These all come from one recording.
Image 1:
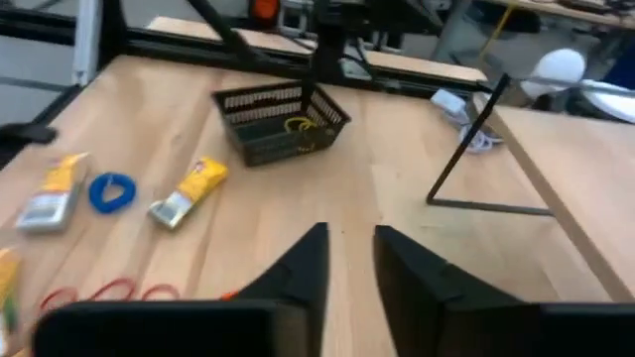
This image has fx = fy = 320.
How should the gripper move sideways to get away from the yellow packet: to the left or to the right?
right
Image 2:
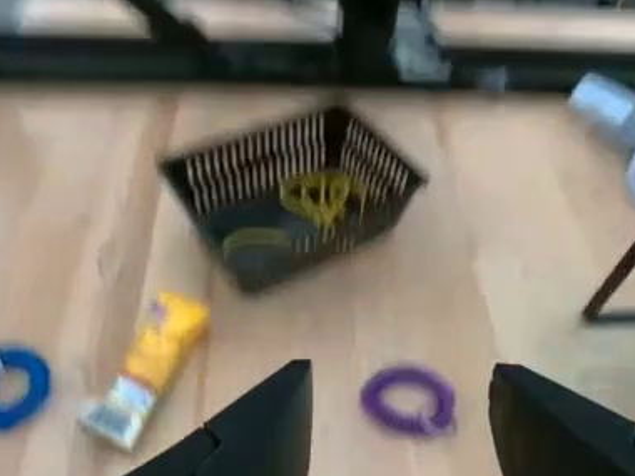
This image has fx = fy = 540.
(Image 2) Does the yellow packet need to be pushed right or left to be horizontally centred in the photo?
right
